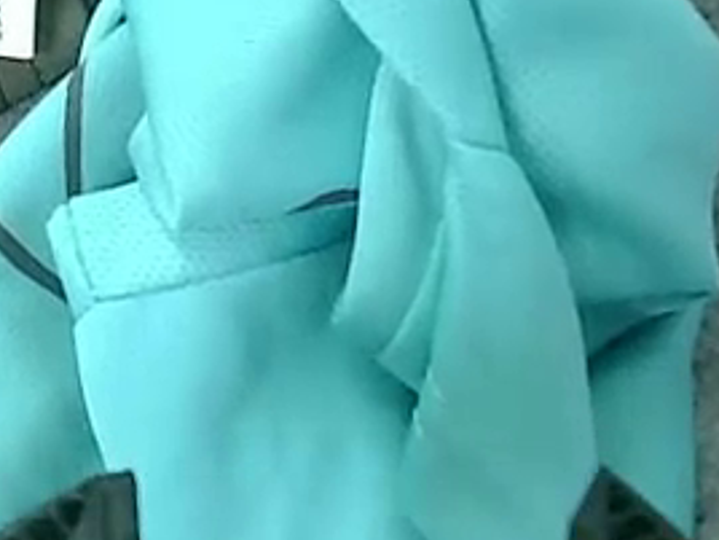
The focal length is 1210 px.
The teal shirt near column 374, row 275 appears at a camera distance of 0.16 meters.
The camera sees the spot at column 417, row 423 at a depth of 0.17 meters.
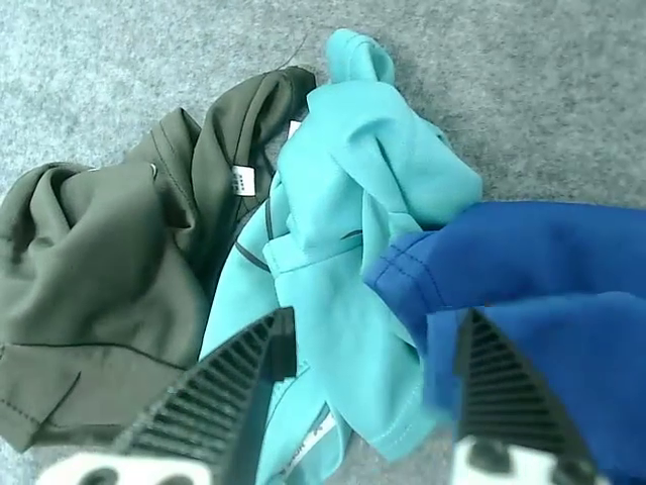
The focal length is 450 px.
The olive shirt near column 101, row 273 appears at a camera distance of 0.19 meters.
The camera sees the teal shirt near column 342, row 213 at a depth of 0.19 meters.
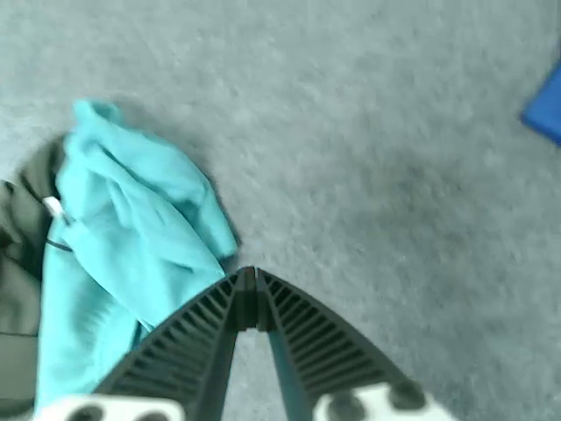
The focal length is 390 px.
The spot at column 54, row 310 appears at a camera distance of 0.26 meters.
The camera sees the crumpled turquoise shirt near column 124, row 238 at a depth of 0.27 meters.
